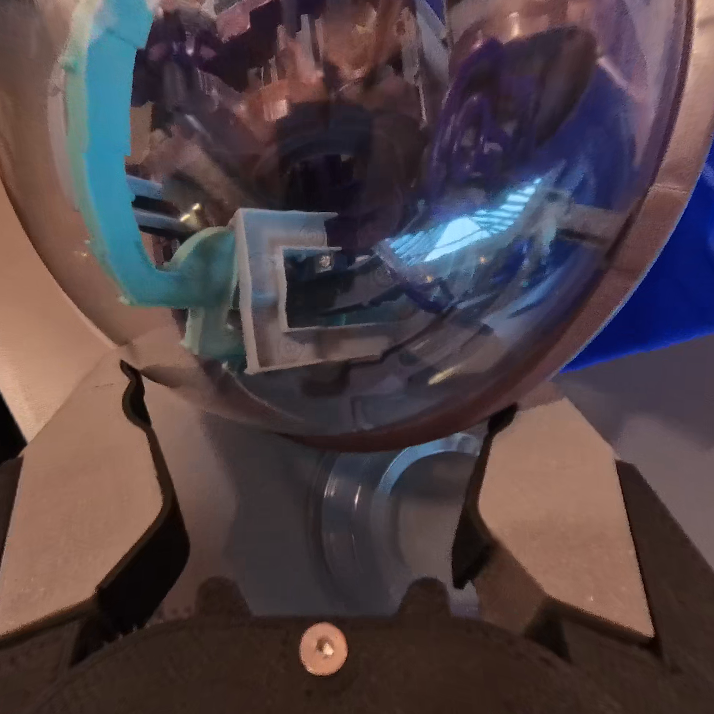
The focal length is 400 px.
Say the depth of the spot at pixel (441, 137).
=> About 7.5 cm.
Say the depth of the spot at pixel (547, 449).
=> About 8.9 cm.
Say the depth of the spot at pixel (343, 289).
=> About 7.9 cm.
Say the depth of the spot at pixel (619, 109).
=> About 7.1 cm.
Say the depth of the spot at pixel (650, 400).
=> About 21.8 cm.
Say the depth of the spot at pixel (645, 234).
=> About 7.4 cm.
